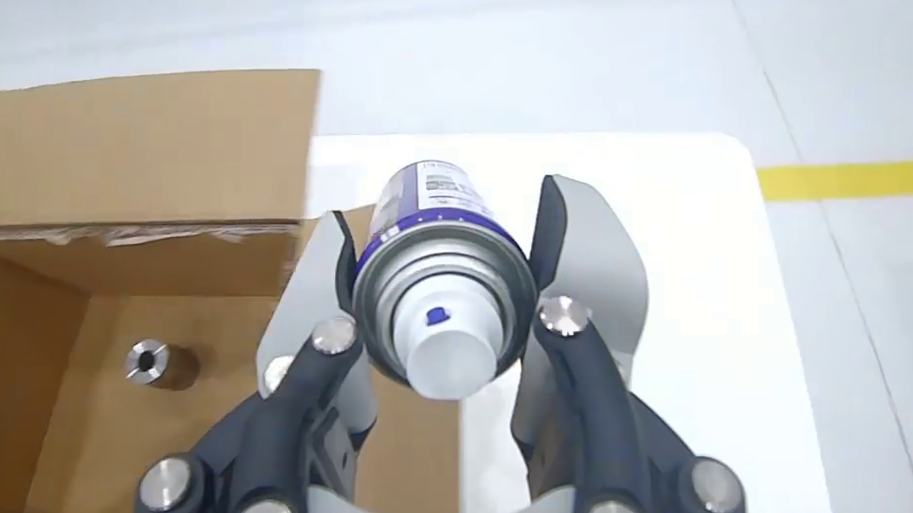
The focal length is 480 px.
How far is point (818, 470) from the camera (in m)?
0.350
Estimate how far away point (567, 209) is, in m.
0.106
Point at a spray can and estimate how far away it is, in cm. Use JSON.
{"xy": [443, 281], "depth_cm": 9.8}
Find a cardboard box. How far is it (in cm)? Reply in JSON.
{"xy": [112, 213], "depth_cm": 32.1}
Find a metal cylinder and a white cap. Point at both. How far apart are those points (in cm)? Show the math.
Metal cylinder: at (156, 364), depth ≈ 38.7 cm
White cap: at (448, 321), depth ≈ 8.9 cm
Offset in the image plane ≈ 27.8 cm
Depth offset = 38.7 − 8.9 = 29.8 cm
Total distance = √(offset in the image plane² + depth offset²) = √(27.8² + 29.8²) = 40.8 cm
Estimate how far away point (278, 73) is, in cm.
34.7
